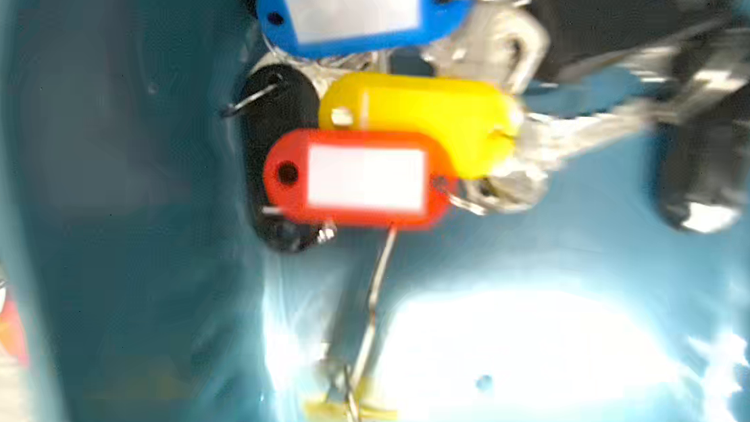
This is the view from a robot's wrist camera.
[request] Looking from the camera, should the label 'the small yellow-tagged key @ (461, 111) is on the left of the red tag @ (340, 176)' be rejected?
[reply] yes
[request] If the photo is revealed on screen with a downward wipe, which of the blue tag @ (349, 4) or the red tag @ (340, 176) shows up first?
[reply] the blue tag
